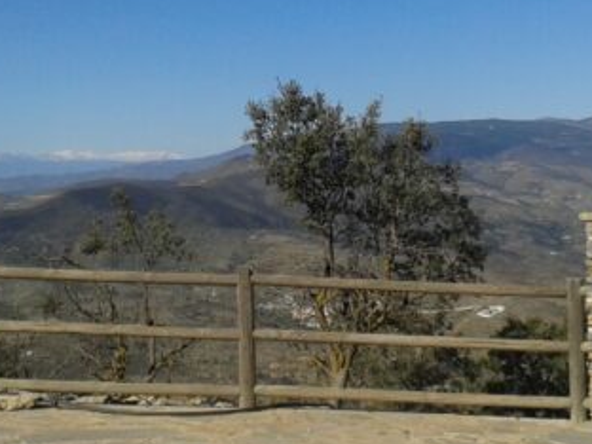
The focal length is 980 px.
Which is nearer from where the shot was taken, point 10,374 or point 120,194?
point 10,374

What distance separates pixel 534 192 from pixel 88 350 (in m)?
54.6

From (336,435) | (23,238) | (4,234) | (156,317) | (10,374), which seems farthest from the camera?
(4,234)

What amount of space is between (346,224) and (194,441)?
444 inches

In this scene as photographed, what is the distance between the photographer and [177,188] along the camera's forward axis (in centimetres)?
5600

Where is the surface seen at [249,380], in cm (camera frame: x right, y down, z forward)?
(-39, 134, 835)

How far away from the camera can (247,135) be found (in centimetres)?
1808

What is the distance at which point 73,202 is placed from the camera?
48.6m

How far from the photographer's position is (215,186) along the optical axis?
177 ft

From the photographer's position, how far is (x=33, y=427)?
8.05m

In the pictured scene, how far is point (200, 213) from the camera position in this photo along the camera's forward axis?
44.4 meters

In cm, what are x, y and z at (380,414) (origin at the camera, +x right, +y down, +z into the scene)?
(72, 163, 830)

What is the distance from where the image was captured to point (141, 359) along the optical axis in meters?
19.0

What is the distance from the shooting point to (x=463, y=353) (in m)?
18.2

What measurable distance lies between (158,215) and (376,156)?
4.43 m

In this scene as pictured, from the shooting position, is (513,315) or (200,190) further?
(200,190)

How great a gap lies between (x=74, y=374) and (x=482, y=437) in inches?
464

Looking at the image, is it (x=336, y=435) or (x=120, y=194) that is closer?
(x=336, y=435)

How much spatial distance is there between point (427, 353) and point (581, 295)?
10.0 metres

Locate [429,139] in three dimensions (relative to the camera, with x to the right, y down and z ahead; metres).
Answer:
(2.65, -1.63, 19.22)

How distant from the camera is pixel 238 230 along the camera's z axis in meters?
35.7

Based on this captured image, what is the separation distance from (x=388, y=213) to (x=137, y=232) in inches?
190

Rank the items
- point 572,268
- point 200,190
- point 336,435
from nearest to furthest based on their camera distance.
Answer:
point 336,435 < point 572,268 < point 200,190
